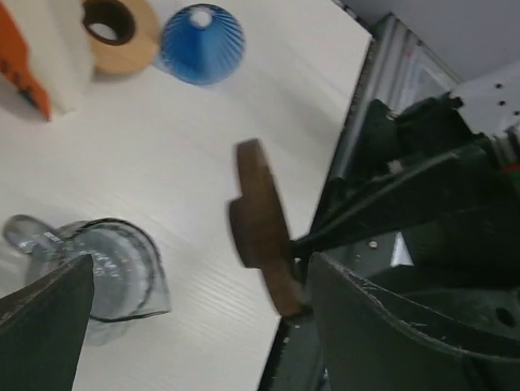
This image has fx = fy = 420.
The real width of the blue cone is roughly 95 mm.
